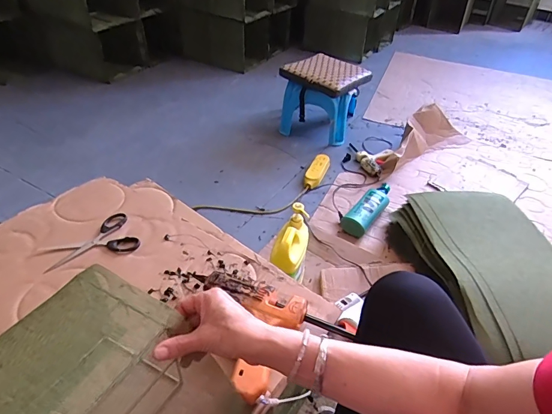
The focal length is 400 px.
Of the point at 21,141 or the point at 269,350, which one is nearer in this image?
the point at 269,350

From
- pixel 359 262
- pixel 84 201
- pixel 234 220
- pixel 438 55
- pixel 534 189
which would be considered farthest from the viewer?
pixel 438 55

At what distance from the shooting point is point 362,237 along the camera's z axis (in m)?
1.212

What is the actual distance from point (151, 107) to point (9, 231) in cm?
107.5

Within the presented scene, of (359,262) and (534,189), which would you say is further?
(534,189)

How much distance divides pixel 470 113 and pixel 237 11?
1269 mm

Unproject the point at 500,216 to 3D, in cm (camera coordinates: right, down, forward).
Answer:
(64.5, 2.7, 108.5)

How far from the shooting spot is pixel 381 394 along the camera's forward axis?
389 mm

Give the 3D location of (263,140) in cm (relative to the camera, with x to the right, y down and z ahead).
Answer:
(-4.9, -28.0, 166.7)

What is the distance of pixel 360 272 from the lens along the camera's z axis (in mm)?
1077

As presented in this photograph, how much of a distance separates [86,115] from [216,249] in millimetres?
1153

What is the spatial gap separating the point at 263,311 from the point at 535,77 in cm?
254.6

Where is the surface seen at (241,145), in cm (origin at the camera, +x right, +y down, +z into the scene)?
(-13.8, -25.1, 163.3)

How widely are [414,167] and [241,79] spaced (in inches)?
42.73

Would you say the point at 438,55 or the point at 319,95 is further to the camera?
the point at 438,55

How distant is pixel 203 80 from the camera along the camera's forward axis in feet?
6.865

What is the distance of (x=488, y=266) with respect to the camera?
0.927 m

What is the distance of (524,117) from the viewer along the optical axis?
6.230ft

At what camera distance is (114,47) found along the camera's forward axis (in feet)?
6.631

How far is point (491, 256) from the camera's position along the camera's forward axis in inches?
37.75

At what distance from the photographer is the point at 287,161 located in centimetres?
153.0

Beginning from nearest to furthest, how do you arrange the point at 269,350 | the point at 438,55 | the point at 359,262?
the point at 269,350, the point at 359,262, the point at 438,55

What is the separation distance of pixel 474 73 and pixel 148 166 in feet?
6.634
